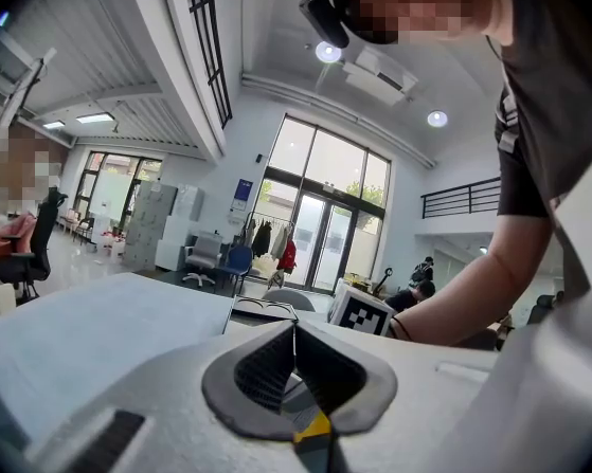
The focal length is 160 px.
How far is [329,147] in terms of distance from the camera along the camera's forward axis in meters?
4.285

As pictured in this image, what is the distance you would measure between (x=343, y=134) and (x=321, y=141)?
0.829 meters

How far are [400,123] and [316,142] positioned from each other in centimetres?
303.6

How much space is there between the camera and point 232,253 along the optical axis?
2.679 metres

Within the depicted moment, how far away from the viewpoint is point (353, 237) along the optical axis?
14.242 ft

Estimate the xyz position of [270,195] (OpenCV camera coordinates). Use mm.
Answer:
(-615, -1010, 3808)

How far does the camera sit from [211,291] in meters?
2.230

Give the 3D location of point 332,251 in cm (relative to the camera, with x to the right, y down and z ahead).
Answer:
(96.3, 39.3, 419.7)

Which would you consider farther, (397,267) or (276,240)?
(397,267)

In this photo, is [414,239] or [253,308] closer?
[253,308]

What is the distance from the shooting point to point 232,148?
133.03 inches

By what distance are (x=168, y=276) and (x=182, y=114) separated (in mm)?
2572

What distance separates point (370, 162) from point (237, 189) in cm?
406.1

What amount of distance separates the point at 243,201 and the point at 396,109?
5.221 meters

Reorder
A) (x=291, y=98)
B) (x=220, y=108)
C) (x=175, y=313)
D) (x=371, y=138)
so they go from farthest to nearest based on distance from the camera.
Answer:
1. (x=371, y=138)
2. (x=291, y=98)
3. (x=220, y=108)
4. (x=175, y=313)

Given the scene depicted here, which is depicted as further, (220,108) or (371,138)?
(371,138)

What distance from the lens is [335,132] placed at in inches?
171.33

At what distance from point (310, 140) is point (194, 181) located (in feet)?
10.527

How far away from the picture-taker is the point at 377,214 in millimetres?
4542

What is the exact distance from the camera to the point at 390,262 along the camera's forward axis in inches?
167.93

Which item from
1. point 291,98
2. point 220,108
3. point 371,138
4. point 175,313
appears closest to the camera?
point 175,313

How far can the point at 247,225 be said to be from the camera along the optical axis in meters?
3.331

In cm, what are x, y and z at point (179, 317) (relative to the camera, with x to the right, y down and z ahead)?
(-35.3, 24.4, 38.4)
